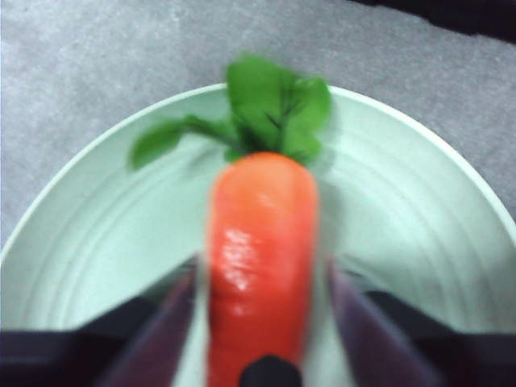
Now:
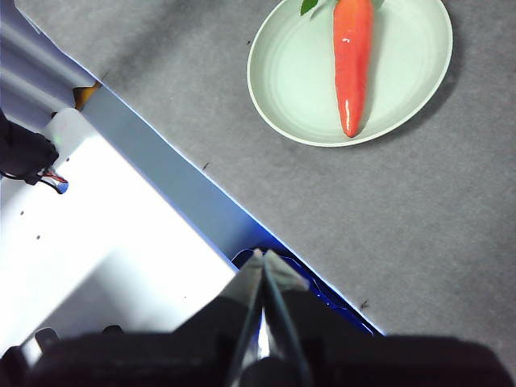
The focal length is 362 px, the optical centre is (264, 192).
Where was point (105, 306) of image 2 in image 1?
out of view
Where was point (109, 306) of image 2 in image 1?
out of view
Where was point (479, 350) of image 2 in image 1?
on the gripper
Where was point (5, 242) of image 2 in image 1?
out of view
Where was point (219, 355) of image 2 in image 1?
on the gripper
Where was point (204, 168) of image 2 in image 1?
out of view
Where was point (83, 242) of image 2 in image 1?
out of view
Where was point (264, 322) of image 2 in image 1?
moved
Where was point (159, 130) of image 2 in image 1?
out of view
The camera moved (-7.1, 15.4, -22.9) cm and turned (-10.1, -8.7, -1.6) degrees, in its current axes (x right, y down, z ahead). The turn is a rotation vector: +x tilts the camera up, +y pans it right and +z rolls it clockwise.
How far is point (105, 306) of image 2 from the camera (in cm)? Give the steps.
Match in image 1: out of view, so can't triangulate
Estimated depth: about 40.9 cm
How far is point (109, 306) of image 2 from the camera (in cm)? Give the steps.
Match in image 1: out of view, so can't triangulate
Estimated depth: about 40.7 cm
